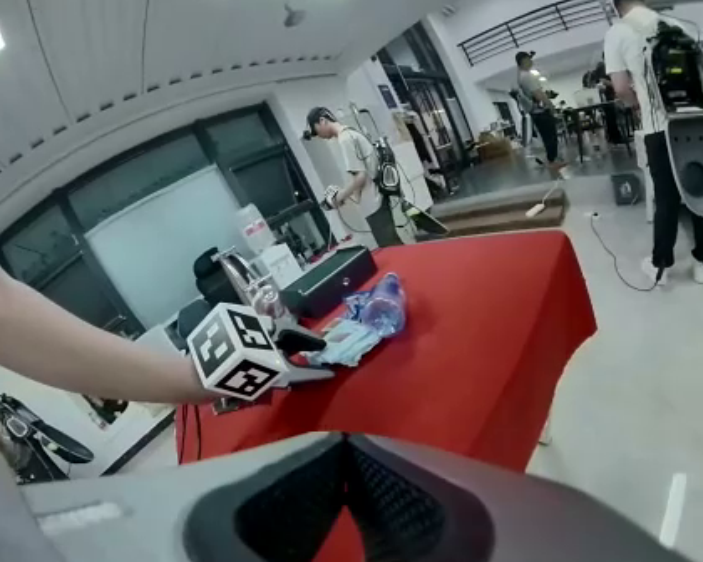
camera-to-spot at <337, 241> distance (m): 3.23
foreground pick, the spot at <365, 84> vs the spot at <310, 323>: spot at <310, 323>
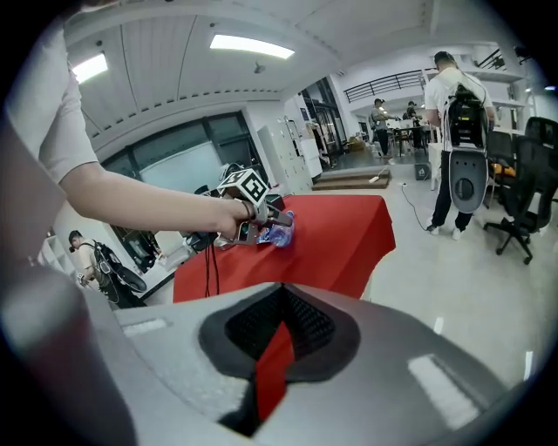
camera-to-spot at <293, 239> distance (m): 0.43
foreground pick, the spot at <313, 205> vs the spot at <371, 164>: spot at <313, 205>
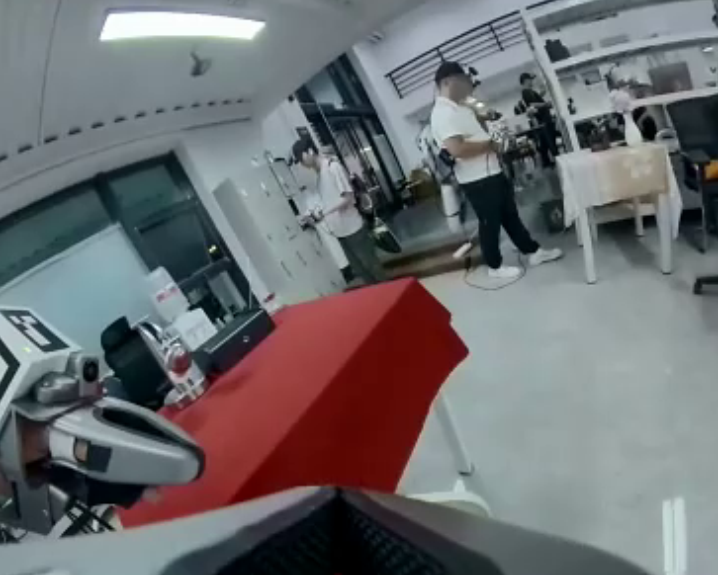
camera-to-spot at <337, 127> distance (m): 5.43
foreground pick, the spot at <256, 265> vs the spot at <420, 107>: spot at <256, 265>
